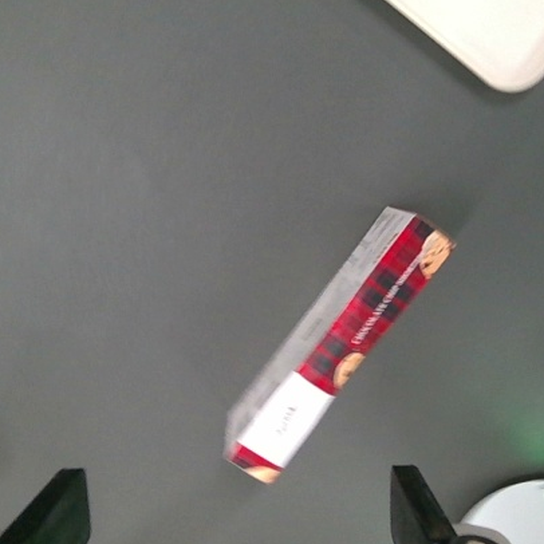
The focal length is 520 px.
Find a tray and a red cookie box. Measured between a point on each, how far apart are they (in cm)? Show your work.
Tray: pixel (497, 19), depth ≈ 41.1 cm
Red cookie box: pixel (342, 341), depth ≈ 37.6 cm
Difference in the image plane ≈ 28.4 cm
Depth difference = 41.1 - 37.6 = 3.5 cm
Straight-line distance = √(difference in the image plane² + depth difference²) = √(28.4² + 3.5²) = 28.6 cm
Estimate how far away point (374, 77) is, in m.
0.417
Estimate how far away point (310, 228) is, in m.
0.444
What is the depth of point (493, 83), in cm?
41.9
